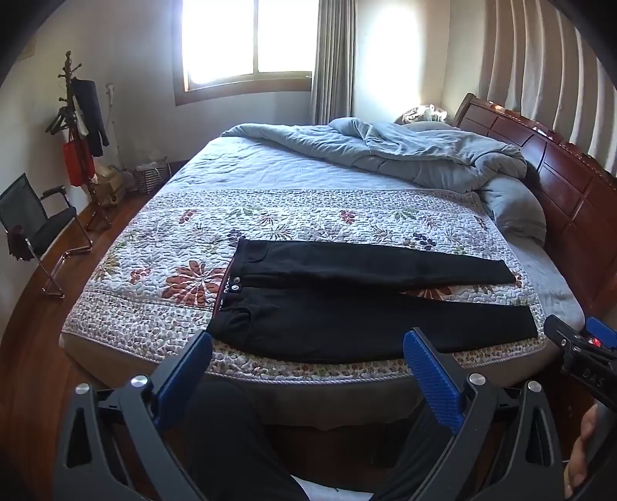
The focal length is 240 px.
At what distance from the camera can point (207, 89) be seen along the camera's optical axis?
1684 millimetres

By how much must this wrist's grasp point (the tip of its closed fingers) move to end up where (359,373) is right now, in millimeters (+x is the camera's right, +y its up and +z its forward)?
(100, -176, 270)

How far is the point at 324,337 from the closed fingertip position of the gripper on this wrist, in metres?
0.344

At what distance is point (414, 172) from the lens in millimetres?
906

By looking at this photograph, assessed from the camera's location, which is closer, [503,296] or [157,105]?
[503,296]

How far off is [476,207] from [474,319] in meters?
0.573

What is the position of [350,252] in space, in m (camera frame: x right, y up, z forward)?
(0.113, 0.024, 0.603)

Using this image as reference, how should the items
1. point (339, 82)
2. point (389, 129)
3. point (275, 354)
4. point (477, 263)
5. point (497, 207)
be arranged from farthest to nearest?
1. point (339, 82)
2. point (389, 129)
3. point (497, 207)
4. point (477, 263)
5. point (275, 354)

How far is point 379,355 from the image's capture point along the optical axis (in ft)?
1.365

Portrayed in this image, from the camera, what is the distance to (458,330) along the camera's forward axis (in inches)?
17.20

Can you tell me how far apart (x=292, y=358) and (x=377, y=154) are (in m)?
0.881

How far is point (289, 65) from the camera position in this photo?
1.633 metres

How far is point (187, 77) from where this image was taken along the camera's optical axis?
5.046 ft

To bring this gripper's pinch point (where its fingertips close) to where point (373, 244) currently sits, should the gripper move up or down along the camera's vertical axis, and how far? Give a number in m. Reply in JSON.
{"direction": "up", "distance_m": 0.083}

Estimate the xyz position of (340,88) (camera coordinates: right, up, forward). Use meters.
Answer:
(0.294, 1.528, 1.659)

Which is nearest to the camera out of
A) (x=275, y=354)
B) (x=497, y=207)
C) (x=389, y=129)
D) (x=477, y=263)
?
(x=275, y=354)

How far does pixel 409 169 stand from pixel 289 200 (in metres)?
0.552

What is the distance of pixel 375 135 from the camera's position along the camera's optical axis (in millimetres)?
1058

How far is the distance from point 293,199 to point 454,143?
32.72 inches

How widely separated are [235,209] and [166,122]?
2.055 m

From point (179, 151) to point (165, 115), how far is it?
465mm

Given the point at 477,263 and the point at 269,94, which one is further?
the point at 269,94

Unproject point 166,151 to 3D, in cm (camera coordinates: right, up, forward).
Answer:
(-156.1, 122.3, 205.8)

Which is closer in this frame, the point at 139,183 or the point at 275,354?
the point at 275,354

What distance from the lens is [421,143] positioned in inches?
35.66

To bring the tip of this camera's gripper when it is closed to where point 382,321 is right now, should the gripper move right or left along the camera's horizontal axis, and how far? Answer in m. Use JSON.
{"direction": "right", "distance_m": 0.162}

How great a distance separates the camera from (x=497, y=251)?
0.588m
